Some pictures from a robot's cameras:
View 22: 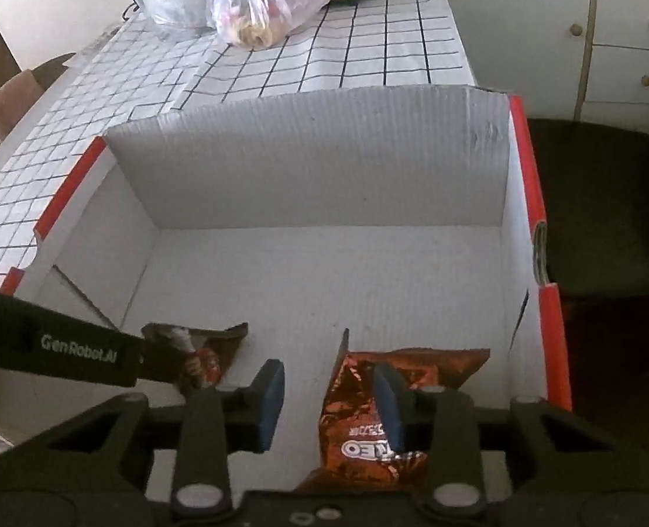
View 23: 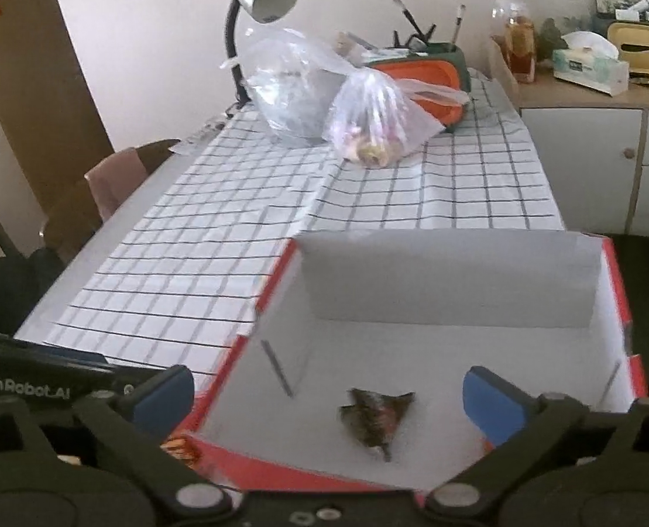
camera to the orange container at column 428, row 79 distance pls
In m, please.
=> 0.67 m
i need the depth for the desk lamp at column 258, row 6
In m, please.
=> 0.77 m
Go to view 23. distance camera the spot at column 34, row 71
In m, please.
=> 1.92 m
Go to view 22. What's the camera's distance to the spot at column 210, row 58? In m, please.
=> 0.54 m
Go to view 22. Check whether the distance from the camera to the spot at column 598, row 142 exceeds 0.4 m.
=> Yes
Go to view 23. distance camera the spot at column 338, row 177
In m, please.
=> 0.69 m
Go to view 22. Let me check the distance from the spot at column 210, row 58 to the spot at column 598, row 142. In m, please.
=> 0.74 m
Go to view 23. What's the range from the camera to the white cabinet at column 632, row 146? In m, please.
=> 0.73 m
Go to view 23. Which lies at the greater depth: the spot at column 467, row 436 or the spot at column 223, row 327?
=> The spot at column 223, row 327
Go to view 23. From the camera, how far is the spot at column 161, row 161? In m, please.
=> 1.03 m
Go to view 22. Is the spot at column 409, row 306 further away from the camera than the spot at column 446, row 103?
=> Yes
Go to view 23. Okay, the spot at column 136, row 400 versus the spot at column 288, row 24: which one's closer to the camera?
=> The spot at column 136, row 400
